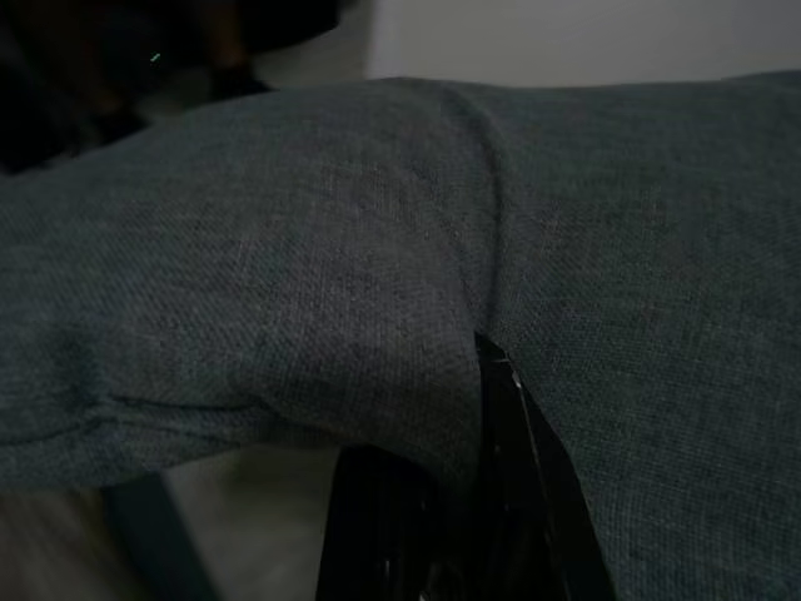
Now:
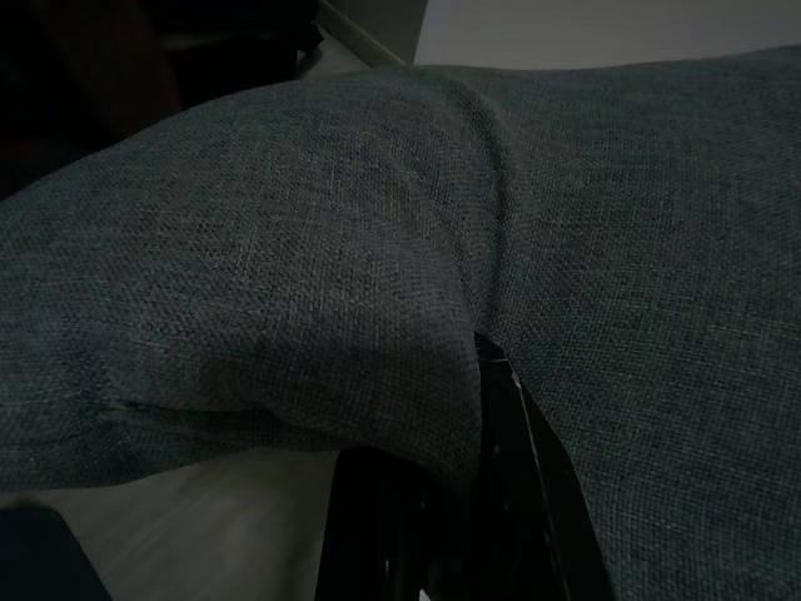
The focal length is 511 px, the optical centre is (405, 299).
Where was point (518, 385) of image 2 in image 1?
on the gripper
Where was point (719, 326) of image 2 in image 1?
moved
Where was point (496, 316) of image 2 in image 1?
moved
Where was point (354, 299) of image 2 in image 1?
moved
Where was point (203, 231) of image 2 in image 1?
on the gripper
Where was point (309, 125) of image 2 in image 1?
on the gripper
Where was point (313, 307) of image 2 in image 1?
moved
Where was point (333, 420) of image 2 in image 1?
on the gripper
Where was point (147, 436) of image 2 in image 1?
on the gripper
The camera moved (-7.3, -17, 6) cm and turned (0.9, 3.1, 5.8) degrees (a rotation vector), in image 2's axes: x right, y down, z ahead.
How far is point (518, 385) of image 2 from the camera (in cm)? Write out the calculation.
Match in image 1: it moves with the camera, so can't triangulate
Estimated depth ≈ 7.4 cm
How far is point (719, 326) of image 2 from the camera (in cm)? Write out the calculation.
Match in image 1: it moved, so can't triangulate
Estimated depth ≈ 9.3 cm
